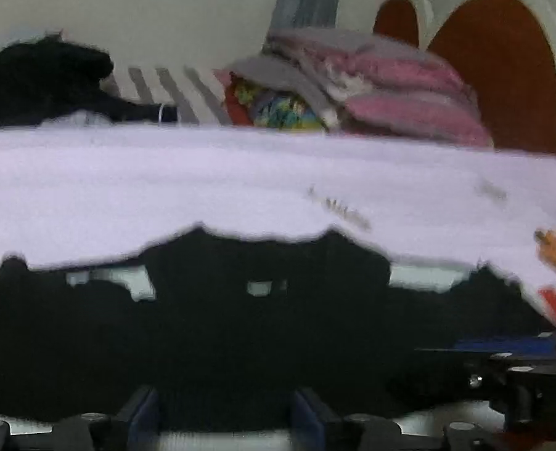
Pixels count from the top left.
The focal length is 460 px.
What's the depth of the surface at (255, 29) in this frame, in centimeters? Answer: 176.7
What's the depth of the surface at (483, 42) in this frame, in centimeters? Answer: 133.5
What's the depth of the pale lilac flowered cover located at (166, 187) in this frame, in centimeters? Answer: 33.8
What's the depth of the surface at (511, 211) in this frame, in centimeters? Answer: 46.4
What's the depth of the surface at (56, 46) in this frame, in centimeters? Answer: 106.8
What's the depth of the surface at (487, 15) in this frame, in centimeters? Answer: 130.3
